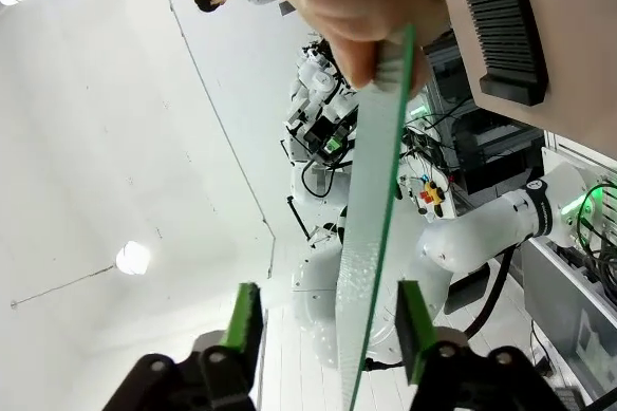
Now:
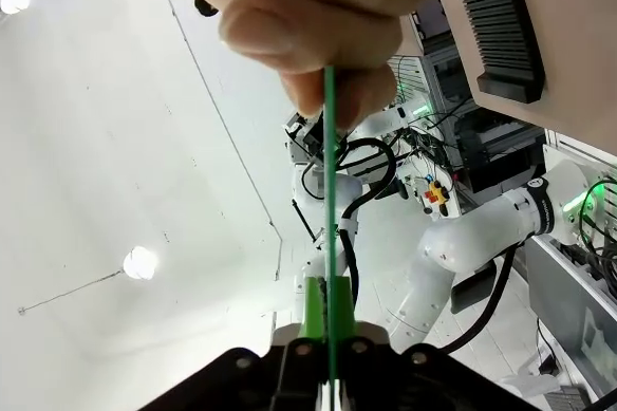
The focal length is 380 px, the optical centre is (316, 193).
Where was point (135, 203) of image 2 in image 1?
[129, 198]
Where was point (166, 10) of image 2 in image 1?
[164, 4]
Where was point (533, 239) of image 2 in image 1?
[529, 241]
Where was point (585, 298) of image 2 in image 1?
[581, 300]
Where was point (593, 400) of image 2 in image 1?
[587, 403]
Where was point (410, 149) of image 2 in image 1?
[406, 149]
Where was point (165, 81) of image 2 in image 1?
[161, 76]
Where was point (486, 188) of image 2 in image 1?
[481, 190]
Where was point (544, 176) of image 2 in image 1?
[543, 179]
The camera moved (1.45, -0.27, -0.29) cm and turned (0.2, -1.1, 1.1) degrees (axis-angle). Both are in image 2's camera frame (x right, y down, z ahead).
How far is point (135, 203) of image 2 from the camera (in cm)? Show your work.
Same point in image 1: (129, 198)
Lens distortion: too large to triangulate
Estimated depth ≈ 497.9 cm
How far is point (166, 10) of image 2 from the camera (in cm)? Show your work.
Same point in image 1: (164, 4)
Lens distortion: too large to triangulate
Estimated depth ≈ 415.3 cm
